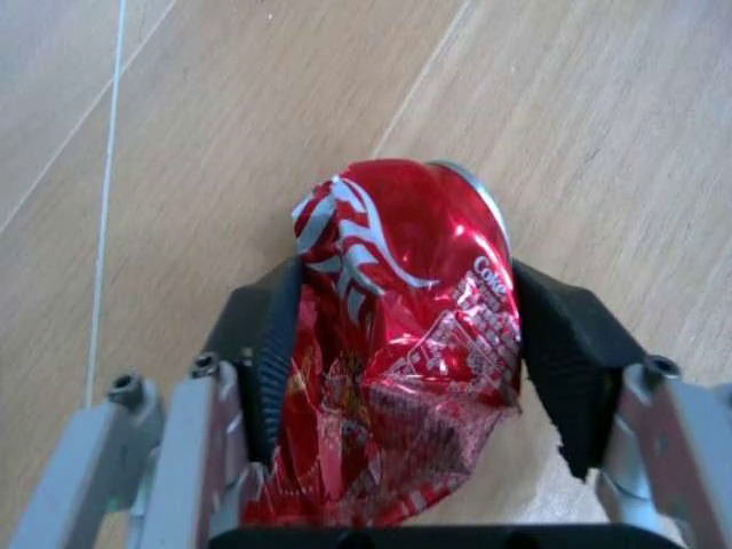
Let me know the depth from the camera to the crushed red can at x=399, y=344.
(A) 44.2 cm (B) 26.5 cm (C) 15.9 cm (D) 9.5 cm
(D) 9.5 cm
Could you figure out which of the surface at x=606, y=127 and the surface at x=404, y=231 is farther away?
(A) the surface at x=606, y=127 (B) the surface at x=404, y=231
(A) the surface at x=606, y=127
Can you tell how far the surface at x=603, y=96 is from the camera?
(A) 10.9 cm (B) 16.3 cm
(B) 16.3 cm
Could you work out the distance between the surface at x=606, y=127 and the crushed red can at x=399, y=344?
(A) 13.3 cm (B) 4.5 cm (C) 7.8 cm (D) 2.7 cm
(A) 13.3 cm
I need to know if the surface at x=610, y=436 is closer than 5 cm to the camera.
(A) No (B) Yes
(A) No
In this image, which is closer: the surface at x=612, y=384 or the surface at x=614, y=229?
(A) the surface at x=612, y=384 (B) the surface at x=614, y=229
(A) the surface at x=612, y=384
